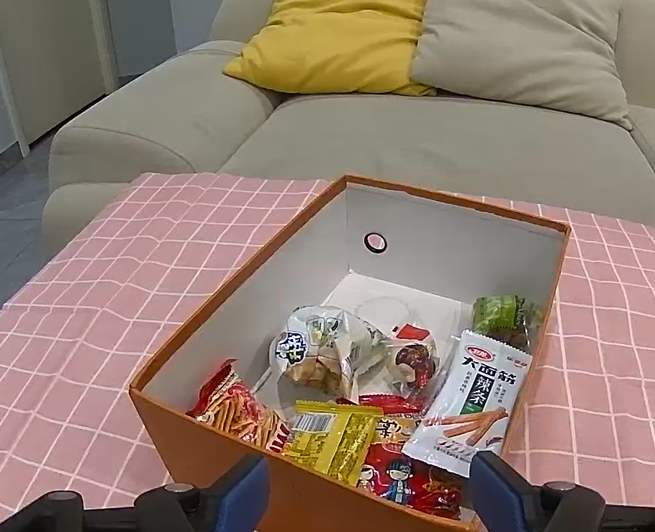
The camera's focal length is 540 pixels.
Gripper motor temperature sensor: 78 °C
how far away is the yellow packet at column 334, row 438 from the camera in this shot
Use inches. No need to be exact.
approx. 14 inches
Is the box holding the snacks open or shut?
Open at the top
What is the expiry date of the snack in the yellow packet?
Can't tell from the photo
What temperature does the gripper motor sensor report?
78 °C
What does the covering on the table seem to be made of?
Fabric
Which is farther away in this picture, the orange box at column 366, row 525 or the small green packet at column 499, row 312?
the small green packet
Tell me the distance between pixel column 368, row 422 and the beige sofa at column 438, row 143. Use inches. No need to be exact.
approx. 23 inches
